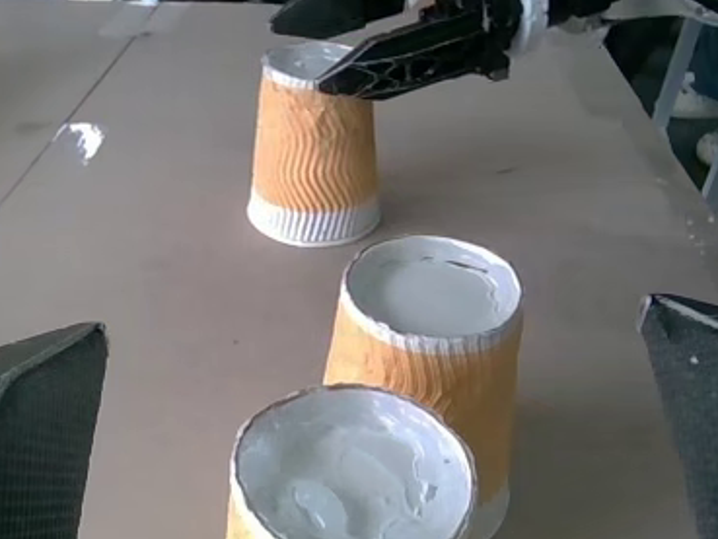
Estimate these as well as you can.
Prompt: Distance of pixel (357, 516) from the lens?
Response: Around 16.3 centimeters

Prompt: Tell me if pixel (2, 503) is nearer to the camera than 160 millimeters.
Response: Yes

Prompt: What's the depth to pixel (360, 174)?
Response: Around 38.1 centimeters

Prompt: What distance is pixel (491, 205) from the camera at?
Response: Around 43.3 centimeters

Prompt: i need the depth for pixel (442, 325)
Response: Around 21.8 centimeters

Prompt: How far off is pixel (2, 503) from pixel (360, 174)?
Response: Around 32.3 centimeters

